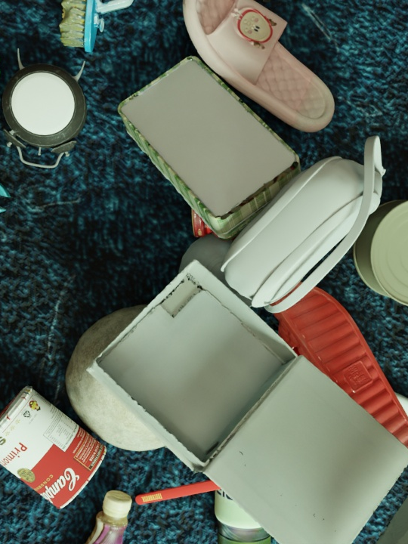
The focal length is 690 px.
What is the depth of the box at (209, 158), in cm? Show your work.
Opposite edges: (146, 85), (266, 204)
Real size ≈ 18.3 cm
Size in pixels = √((266 - 146)² + (204 - 85)²) = 169 px
Depth = focal length · real size / size in pixels = 690 · 18.3 / 169 = 74.7 cm
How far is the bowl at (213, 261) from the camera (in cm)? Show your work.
Opposite edges: (178, 268), (250, 304)
Real size ≈ 9.6 cm
Size in pixels = √((250 - 178)² + (304 - 268)²) = 80 px
Depth = focal length · real size / size in pixels = 690 · 9.6 / 80 = 82.8 cm
